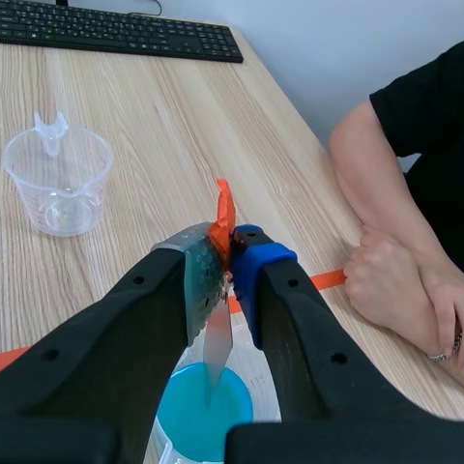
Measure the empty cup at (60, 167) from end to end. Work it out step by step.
Actual size ≈ 10.5 cm
Opposite edges: (29, 219), (84, 128)
Size in pixels = √((84 − 29)² + (219 − 128)²) = 106 px
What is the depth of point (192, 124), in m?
0.583
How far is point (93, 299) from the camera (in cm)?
36.6
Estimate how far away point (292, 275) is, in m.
0.094
